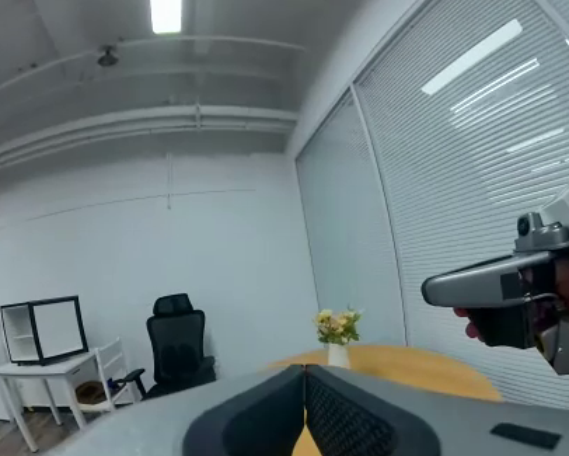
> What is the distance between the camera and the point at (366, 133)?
Estimated at 1.23 metres.
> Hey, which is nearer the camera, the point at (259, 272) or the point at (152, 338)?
The point at (152, 338), by the look of it.
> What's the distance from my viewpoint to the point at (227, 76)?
About 2.33 metres from the camera.
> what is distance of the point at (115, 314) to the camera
1.67 metres.
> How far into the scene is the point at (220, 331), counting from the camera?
It's roughly 1.93 metres from the lens.
